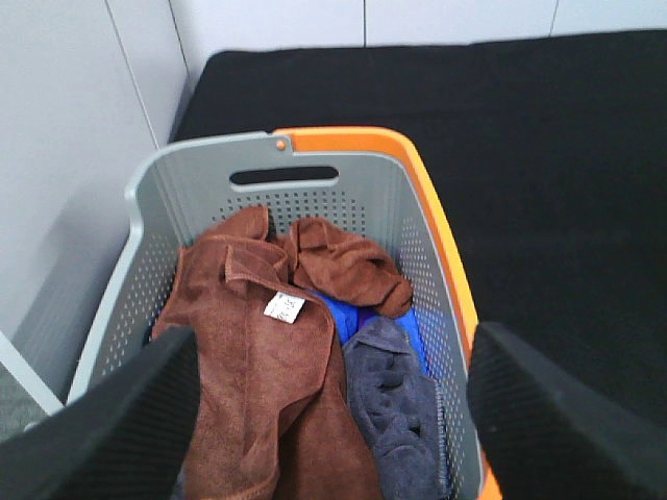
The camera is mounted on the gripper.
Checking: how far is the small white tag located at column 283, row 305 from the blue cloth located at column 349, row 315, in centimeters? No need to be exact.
9 cm.
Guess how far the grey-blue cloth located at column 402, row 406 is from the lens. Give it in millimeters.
412 mm.
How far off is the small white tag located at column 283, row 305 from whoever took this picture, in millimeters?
455 mm.
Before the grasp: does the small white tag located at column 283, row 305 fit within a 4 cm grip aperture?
Yep.
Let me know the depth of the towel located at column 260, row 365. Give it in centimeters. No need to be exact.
41 cm.
